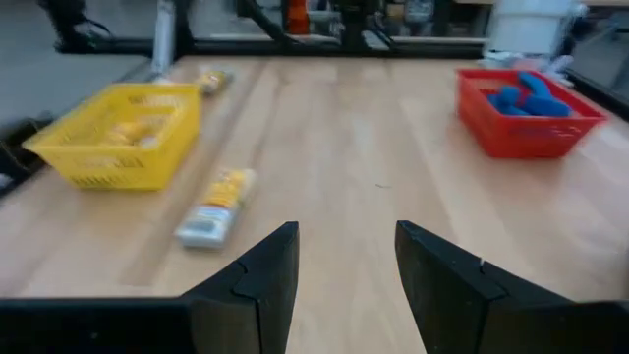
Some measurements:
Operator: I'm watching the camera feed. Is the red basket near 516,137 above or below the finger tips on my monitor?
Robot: above
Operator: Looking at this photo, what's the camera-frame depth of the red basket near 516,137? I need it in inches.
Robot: 13.5
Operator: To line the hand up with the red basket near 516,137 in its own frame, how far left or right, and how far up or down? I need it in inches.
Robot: 8.1 right; 0.9 down
